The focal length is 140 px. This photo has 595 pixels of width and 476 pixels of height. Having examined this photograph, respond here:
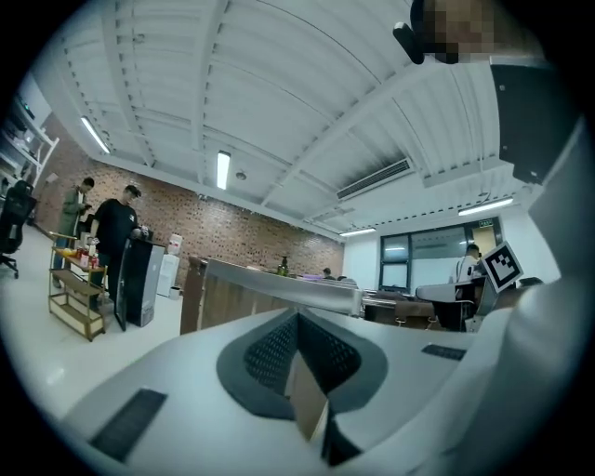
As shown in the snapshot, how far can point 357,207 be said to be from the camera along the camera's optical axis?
3.71m

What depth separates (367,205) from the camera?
351.6 cm

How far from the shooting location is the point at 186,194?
3.73m

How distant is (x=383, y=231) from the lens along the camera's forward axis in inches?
207.84

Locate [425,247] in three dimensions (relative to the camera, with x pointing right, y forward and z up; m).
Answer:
(4.350, 3.908, -0.439)

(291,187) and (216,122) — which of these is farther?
(291,187)

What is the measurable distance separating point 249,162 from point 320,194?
2223mm

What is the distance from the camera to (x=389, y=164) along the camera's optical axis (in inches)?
98.89

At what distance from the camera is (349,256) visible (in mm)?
6551

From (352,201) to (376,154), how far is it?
4.103ft

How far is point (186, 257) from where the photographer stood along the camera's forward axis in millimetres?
3506

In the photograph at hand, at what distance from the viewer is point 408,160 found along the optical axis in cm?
189.5

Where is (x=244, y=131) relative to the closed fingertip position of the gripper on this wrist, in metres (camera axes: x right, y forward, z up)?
(-1.111, 2.224, 2.124)

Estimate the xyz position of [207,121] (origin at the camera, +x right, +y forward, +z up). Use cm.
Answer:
(-181.6, 204.3, 226.3)

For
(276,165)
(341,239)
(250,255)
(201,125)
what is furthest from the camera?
(341,239)

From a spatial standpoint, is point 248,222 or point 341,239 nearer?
point 248,222

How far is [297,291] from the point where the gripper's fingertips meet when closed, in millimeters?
459

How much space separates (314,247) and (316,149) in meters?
4.34

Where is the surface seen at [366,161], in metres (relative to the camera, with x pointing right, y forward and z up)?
(1.426, 2.621, 1.566)

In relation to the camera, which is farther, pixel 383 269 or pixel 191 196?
pixel 383 269

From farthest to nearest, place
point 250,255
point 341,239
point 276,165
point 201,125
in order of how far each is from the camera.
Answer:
point 341,239, point 250,255, point 276,165, point 201,125

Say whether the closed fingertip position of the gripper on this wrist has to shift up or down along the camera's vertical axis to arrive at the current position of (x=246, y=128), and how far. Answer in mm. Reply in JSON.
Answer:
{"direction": "up", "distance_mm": 2131}

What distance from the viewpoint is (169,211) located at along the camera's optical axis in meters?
3.40

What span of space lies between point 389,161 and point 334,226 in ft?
13.04

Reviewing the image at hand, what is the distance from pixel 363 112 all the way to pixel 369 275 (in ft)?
18.37

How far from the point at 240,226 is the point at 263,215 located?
3.117 feet

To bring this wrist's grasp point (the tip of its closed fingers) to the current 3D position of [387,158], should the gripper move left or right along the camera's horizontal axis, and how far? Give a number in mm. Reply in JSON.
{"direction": "right", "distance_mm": 1780}
